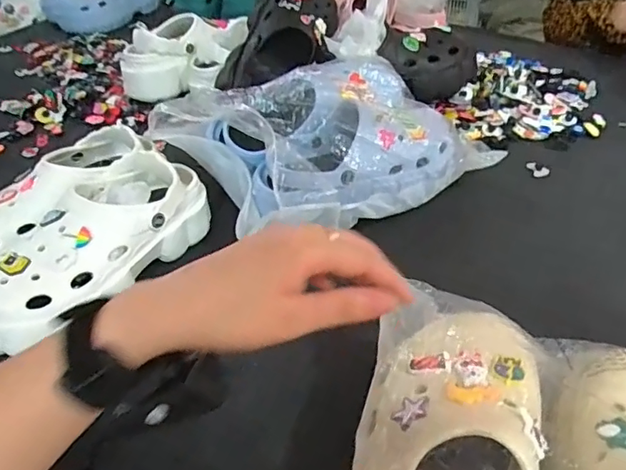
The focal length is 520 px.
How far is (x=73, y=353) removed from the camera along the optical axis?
0.266 m

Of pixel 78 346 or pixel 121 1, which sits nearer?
pixel 78 346

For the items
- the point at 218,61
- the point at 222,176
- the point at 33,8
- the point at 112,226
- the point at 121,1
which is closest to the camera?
the point at 112,226

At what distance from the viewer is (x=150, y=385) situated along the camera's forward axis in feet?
0.975

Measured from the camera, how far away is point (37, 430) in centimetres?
27.1

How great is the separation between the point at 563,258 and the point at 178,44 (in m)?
0.648

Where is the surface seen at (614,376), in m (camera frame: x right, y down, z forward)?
(0.197, 0.093, 0.340)

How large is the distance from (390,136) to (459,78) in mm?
289

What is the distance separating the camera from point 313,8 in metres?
0.800

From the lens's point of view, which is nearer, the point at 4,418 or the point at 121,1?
the point at 4,418

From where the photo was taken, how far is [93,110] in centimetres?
86.9

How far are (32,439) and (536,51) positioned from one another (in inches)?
41.08

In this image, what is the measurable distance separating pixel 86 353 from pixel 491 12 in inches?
109.91

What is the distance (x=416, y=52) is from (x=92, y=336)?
25.66 inches

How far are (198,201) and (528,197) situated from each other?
15.62 inches

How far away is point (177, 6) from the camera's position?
3.759ft

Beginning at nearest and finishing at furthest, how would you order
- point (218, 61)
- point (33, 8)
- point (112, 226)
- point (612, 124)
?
point (112, 226), point (612, 124), point (218, 61), point (33, 8)

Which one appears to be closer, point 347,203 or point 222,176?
point 347,203

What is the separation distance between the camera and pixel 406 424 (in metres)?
0.315

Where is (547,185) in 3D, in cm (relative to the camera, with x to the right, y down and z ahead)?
(29.4, -6.2, 65.2)

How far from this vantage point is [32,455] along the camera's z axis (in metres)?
0.283

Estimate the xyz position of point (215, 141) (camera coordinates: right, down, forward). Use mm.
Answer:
(-119, -114, 633)

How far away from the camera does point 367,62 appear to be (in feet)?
2.225
